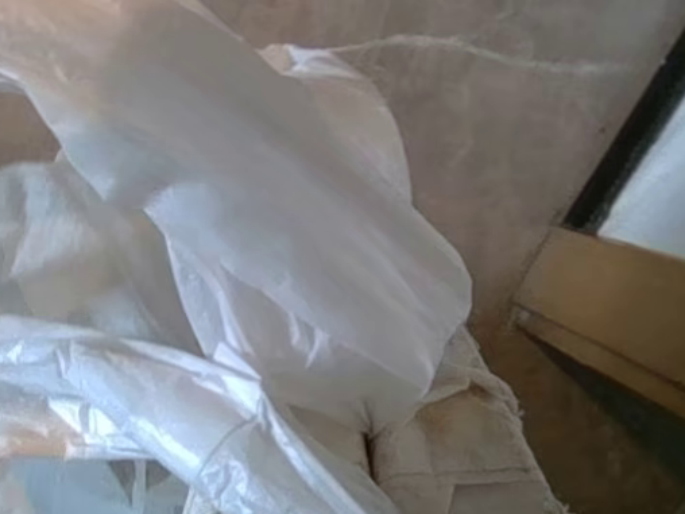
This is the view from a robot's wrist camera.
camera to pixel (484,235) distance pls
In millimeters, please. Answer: Roughly 736 mm.
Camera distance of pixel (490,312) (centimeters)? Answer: It's 75.5 cm away.
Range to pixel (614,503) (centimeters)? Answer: Looks like 83.3 cm.
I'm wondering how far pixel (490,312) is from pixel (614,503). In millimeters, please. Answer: Around 238 mm.
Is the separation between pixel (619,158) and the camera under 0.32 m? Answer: no
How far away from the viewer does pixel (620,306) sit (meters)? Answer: Approximately 0.614 m.
